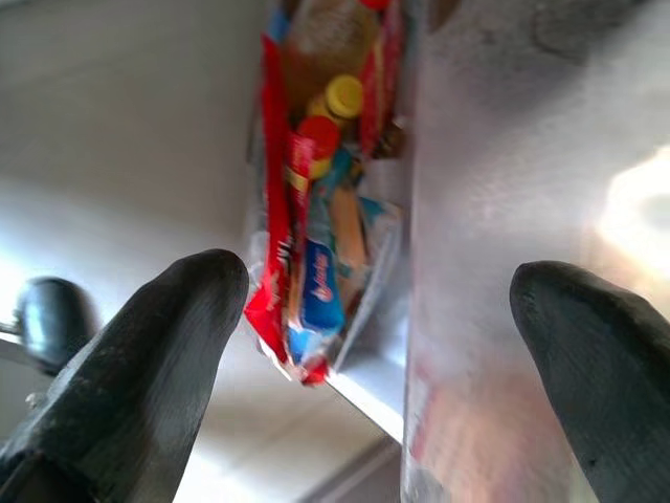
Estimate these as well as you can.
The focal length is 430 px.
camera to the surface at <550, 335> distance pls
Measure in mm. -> 87 millimetres from the camera.
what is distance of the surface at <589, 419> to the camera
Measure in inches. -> Around 3.0 inches.
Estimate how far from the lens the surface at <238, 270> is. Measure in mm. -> Its depth is about 99 millimetres.
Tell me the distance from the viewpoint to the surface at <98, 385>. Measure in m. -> Its depth is about 0.055 metres.
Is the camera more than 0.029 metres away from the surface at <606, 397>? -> yep
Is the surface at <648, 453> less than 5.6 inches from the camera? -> yep
